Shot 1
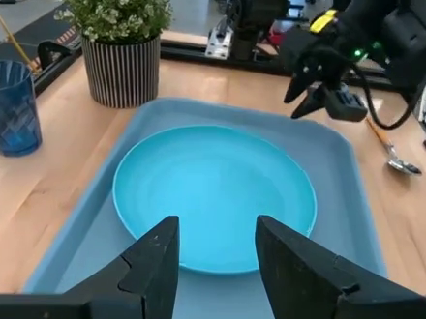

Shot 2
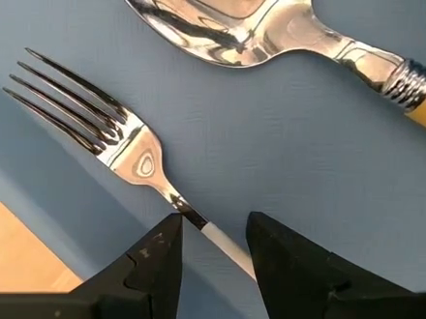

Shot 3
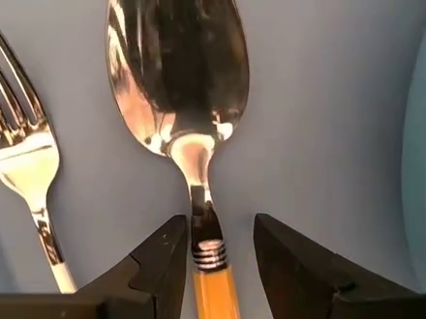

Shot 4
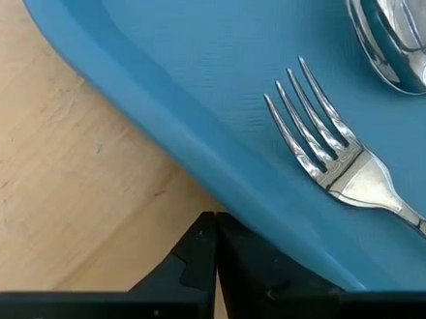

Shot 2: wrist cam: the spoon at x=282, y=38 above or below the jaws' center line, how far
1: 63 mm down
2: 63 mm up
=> 2
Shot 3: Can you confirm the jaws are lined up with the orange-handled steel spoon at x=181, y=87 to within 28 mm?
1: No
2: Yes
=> 1
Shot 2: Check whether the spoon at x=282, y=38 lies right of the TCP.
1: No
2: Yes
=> 2
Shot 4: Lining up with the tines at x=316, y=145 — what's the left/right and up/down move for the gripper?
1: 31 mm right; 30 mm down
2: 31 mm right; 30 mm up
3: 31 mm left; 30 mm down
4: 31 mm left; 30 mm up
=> 2
